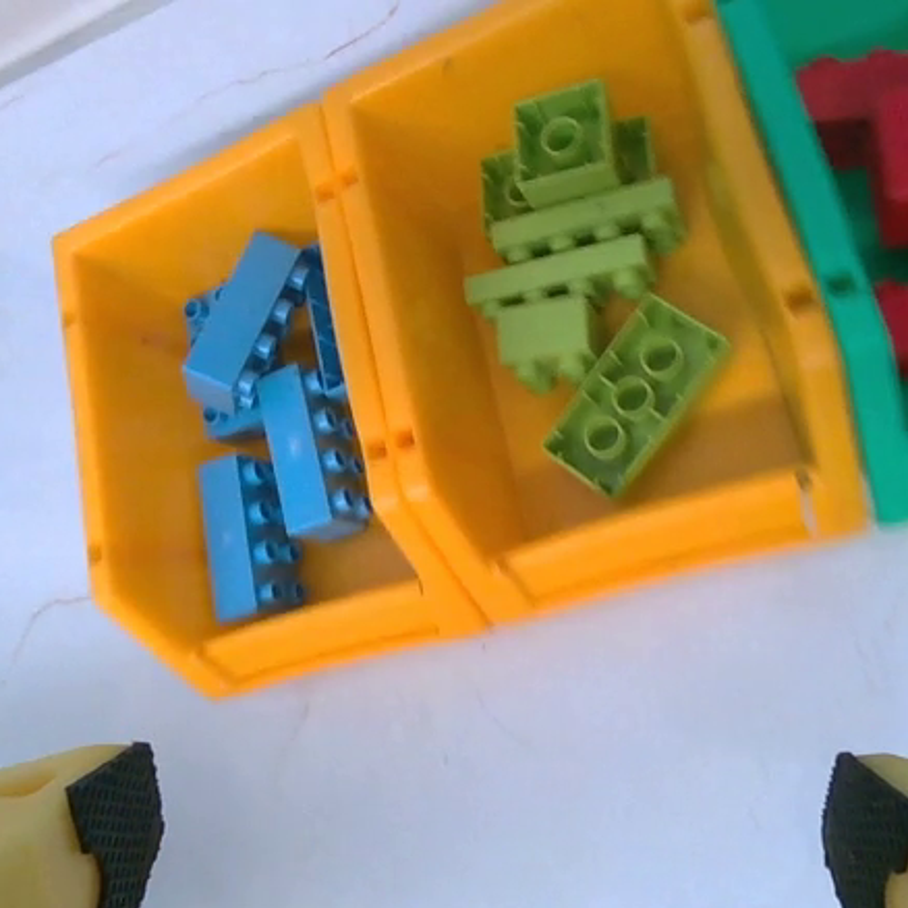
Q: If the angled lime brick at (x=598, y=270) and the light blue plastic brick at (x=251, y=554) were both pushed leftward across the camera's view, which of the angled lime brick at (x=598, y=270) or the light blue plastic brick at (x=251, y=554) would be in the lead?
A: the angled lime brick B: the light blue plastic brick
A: B: the light blue plastic brick
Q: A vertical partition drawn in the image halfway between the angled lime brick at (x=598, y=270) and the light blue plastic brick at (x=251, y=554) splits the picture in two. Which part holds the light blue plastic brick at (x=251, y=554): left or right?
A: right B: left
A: B: left
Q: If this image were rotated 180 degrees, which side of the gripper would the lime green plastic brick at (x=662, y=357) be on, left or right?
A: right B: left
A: B: left
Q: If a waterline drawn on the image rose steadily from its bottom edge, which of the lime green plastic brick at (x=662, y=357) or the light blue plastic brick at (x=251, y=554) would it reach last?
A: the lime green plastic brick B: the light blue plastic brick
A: A: the lime green plastic brick
